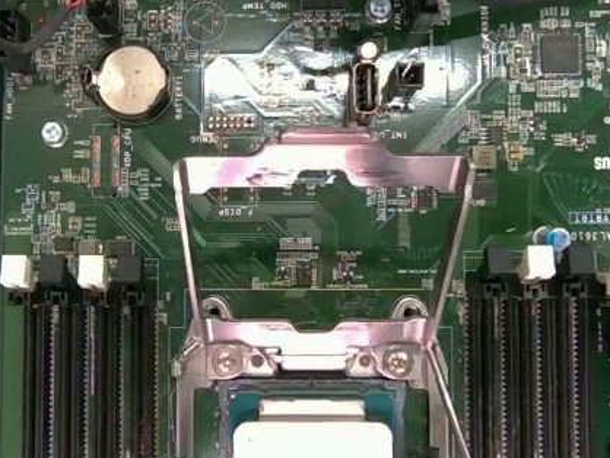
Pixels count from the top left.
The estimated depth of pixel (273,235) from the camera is 6.5 in.
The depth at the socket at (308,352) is 6.3 in.
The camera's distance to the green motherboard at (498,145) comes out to 6.7 in.
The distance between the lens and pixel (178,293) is 6.4 in.
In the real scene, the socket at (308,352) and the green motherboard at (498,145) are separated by 3.2 in, point to point.
